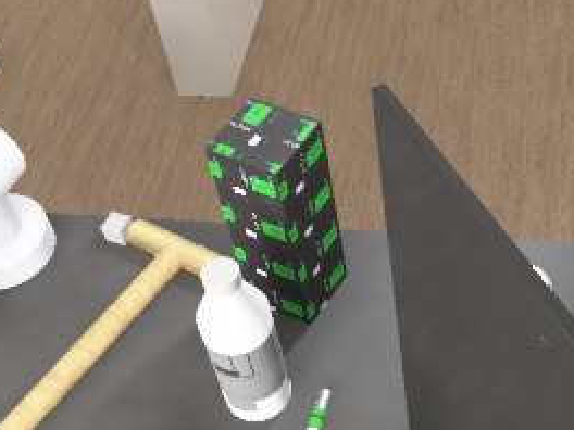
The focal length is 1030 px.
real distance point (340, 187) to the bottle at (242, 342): 158.8cm
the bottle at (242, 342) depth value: 81.8cm
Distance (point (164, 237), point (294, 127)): 23.9cm
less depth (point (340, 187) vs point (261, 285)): point (261, 285)
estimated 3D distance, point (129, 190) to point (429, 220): 202.4cm
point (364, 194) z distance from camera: 236.4cm
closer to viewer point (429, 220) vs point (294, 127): point (429, 220)
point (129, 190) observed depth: 248.3cm
